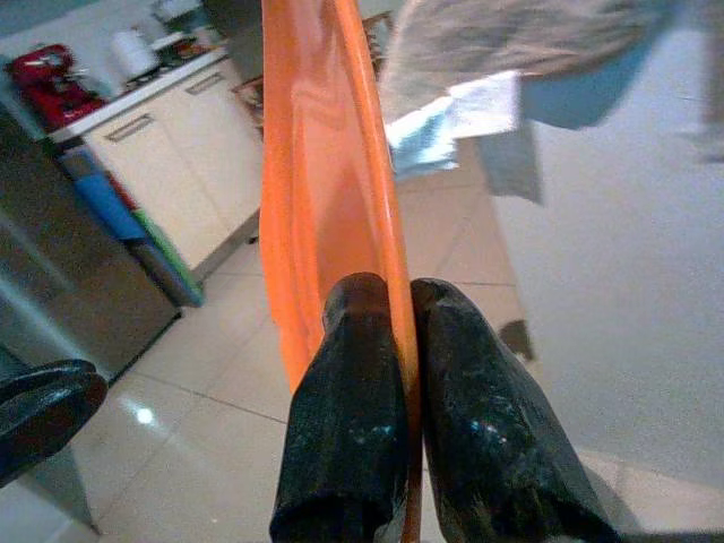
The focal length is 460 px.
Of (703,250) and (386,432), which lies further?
(703,250)

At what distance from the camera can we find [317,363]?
0.07m

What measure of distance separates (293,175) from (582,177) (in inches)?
14.05

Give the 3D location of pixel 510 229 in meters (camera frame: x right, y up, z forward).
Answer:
(0.171, 0.043, 0.528)

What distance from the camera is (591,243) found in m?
0.49

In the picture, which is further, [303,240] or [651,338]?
[651,338]

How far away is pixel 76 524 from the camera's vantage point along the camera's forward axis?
1.00 metres

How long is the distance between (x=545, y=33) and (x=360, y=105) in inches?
13.49

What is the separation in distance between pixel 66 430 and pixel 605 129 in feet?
1.42

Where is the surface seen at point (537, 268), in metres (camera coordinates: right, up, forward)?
(0.210, -0.003, 0.547)

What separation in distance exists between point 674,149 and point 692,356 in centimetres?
27.6

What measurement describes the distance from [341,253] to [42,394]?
123mm

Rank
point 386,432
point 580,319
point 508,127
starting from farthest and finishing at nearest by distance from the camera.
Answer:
1. point 580,319
2. point 508,127
3. point 386,432

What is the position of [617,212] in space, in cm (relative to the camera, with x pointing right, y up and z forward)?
(24.9, 5.3, 44.5)

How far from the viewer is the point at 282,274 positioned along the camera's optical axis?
20.5 cm

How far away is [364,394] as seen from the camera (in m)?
0.06

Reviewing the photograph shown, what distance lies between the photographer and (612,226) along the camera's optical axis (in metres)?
0.46

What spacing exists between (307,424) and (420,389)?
0.02 m

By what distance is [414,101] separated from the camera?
40.8cm

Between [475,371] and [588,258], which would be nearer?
[475,371]

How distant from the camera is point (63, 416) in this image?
6.80 inches

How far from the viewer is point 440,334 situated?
0.237 feet

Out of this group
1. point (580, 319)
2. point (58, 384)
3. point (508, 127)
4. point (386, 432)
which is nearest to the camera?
point (386, 432)
